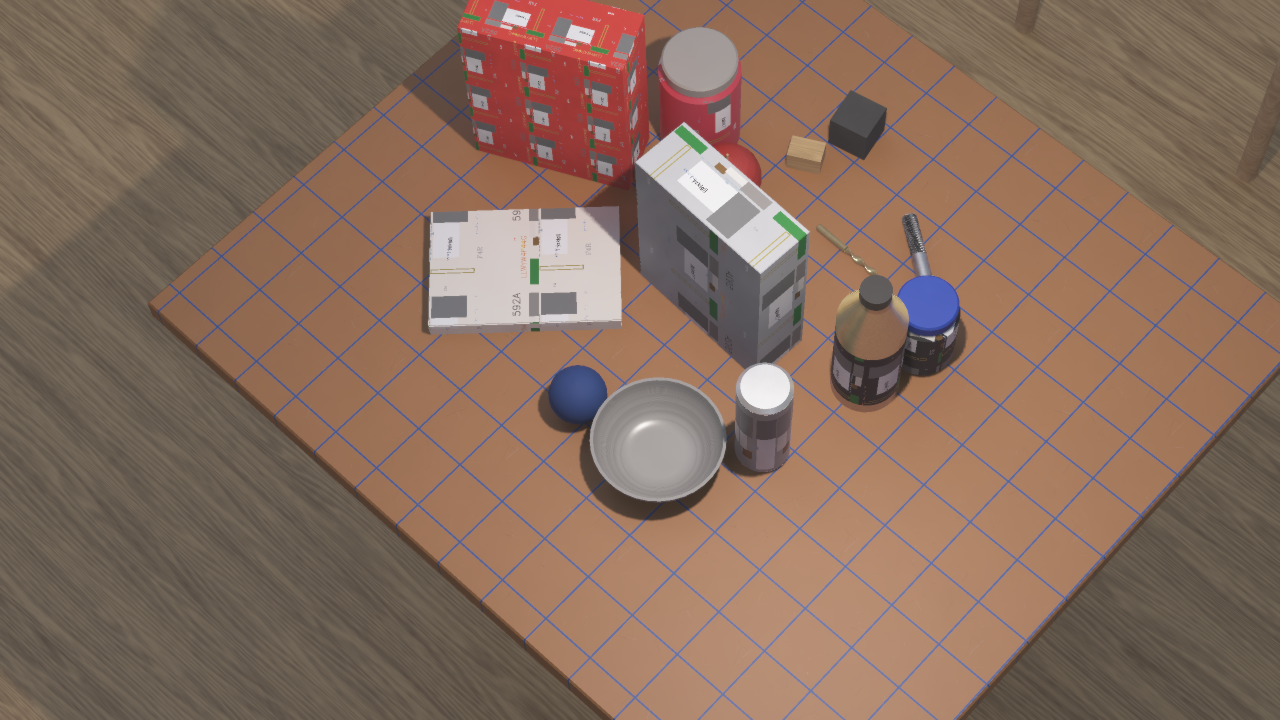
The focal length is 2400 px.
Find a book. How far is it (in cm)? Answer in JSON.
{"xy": [524, 270], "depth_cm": 237.8}
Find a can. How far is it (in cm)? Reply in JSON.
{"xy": [763, 416], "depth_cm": 217.8}
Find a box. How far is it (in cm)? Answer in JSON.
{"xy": [558, 85], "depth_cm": 230.2}
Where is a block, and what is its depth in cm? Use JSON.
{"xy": [806, 154], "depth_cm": 242.4}
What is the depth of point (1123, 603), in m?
3.02
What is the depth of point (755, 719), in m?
2.18
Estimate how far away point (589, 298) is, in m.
2.36
